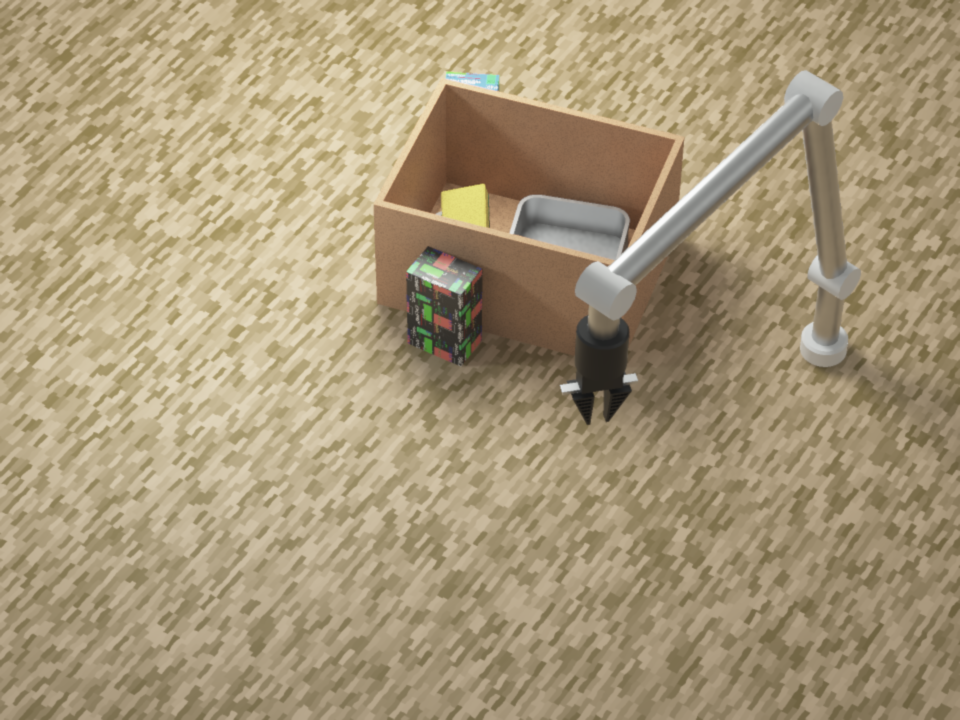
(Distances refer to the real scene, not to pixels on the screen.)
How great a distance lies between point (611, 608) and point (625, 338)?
0.487 meters

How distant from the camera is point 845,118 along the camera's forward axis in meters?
4.539

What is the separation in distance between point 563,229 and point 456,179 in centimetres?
20.2

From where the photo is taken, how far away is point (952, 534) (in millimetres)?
3949

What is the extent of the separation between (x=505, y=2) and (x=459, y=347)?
856mm

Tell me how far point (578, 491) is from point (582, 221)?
0.536m

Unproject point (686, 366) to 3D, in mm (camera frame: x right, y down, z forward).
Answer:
(317, 10, 4166)

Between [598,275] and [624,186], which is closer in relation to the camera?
[598,275]

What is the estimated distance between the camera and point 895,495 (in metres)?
3.997

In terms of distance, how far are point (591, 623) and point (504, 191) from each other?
0.862 metres

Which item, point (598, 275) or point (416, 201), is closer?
point (598, 275)

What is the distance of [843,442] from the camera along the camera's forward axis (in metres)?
4.065

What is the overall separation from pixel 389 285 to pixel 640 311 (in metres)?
0.392

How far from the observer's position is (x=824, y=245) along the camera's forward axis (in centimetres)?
395.7

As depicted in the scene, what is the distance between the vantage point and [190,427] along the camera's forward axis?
4080 millimetres

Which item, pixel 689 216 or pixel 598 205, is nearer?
pixel 689 216

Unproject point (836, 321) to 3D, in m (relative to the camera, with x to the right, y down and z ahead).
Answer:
(0.541, -0.058, 4.111)

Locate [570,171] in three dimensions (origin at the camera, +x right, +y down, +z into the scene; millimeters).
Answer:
(144, -300, 4312)

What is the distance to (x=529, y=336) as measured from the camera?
13.724ft

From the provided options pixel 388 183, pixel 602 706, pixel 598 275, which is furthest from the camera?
pixel 388 183

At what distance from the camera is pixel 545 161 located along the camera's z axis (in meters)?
4.315

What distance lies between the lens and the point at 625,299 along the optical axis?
3.504m

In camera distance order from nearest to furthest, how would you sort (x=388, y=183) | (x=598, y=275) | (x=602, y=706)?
(x=598, y=275) → (x=602, y=706) → (x=388, y=183)
